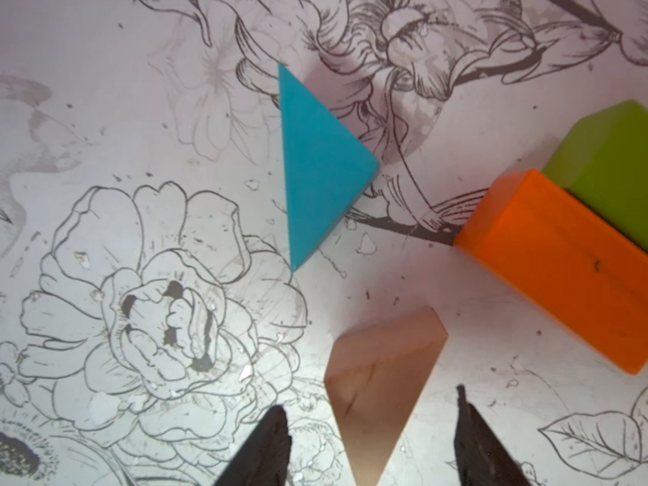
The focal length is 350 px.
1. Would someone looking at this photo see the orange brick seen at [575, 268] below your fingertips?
no
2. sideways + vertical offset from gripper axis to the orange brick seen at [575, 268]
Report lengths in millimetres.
right: 61 millimetres and up: 31 millimetres
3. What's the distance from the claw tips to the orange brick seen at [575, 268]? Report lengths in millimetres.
74 millimetres
